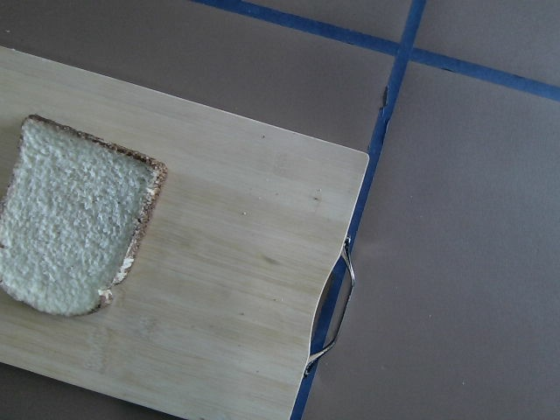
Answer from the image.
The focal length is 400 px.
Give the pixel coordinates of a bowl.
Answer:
The camera can't see the bowl from here.
Find the light wooden cutting board and give the pixel.
Answer:
column 237, row 289
Along the viewing direction, how far away is the spot at pixel column 120, row 222? Answer in a sentence.
Answer:
That's 12 inches.
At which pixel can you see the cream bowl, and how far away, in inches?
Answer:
I don't see any cream bowl in this image.
depth from camera for the spot at pixel column 336, row 346
Tell me briefly.
Answer:
Somewhere near 13 inches.
